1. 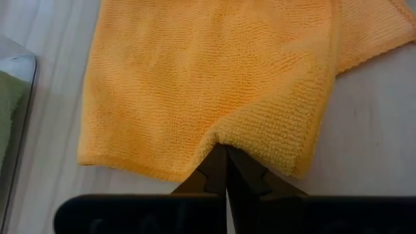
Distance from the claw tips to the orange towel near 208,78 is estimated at 5.3 cm.
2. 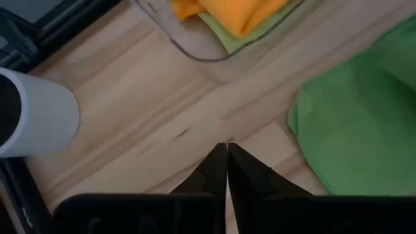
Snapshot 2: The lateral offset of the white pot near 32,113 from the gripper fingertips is 19.8 cm left.
